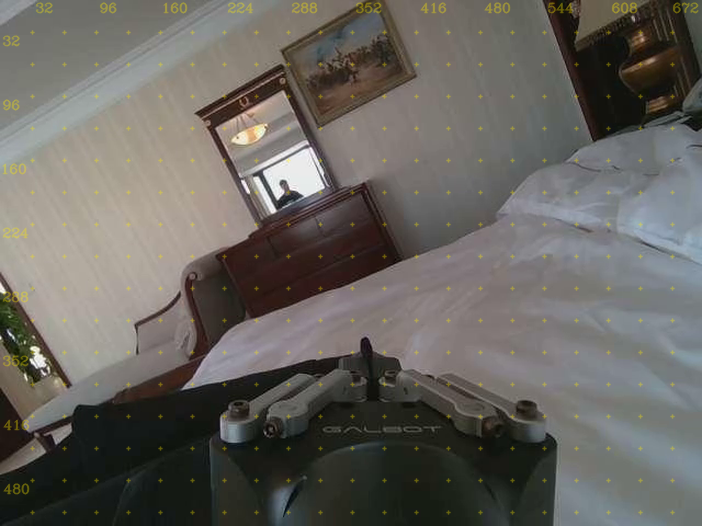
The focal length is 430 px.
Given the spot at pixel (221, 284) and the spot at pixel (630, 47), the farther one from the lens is the spot at pixel (221, 284).
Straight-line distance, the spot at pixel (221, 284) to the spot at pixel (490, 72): 246 cm.
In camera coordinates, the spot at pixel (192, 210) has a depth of 348 cm.
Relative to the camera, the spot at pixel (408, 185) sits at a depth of 325 cm.
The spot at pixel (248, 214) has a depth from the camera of 343 cm.
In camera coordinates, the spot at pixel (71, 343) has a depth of 387 cm.
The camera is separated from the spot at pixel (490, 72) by 301 cm.
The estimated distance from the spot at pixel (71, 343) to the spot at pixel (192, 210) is 174 cm.
